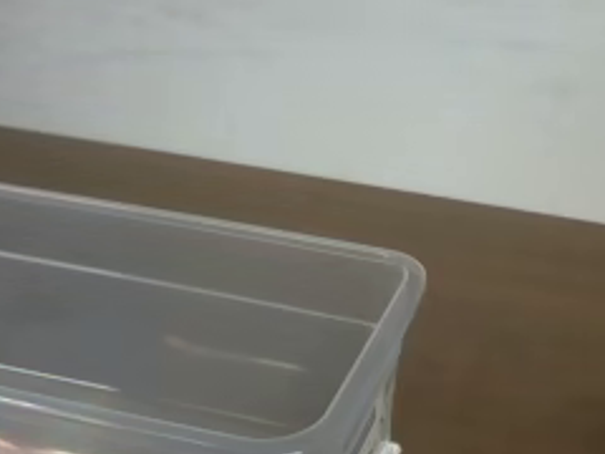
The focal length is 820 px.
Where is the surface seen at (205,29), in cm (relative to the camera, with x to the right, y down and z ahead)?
(-7.1, -15.2, 66.5)

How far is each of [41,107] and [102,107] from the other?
0.062 meters

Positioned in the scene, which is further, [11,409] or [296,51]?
[296,51]

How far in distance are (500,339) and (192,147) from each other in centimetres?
35.5

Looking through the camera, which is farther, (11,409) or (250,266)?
(250,266)

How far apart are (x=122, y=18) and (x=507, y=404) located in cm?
45.8

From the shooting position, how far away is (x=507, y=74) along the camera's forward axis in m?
0.579

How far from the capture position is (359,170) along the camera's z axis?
2.159ft

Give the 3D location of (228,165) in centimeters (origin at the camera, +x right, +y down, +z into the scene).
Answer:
(-5.7, -5.0, 69.5)

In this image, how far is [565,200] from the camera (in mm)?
596

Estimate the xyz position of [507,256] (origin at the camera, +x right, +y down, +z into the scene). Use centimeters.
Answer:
(14.0, 2.0, 54.3)

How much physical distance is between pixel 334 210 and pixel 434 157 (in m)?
0.088

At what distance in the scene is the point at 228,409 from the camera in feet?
1.309

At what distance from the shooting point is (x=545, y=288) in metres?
0.502

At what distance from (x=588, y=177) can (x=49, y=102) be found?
0.462m

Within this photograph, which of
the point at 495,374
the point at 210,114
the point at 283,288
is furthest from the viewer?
the point at 210,114

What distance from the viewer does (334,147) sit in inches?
25.94

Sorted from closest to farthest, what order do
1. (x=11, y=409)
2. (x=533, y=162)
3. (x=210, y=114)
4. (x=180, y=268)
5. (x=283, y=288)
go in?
(x=11, y=409)
(x=283, y=288)
(x=180, y=268)
(x=533, y=162)
(x=210, y=114)

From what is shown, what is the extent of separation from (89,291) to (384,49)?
0.993 feet

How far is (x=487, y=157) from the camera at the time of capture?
60.9 centimetres

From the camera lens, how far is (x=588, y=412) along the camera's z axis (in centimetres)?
38.7

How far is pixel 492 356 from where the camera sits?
0.434 m

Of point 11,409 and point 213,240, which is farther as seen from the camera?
point 213,240
